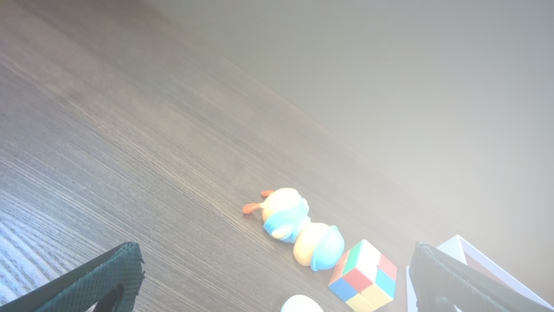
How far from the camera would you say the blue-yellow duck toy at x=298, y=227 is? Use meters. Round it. 0.31
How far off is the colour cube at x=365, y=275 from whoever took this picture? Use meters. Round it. 0.29
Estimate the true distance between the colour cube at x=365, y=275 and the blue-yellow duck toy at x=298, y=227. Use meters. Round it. 0.08
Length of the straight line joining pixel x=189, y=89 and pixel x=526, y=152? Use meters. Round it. 0.64
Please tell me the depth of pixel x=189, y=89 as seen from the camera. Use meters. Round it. 0.45
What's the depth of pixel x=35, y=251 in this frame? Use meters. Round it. 0.20
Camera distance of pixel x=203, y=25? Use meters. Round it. 0.61
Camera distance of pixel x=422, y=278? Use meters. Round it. 0.09
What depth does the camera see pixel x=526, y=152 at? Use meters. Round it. 0.54
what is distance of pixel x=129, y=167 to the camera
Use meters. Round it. 0.29
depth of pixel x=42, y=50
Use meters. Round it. 0.34
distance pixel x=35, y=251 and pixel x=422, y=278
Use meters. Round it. 0.25
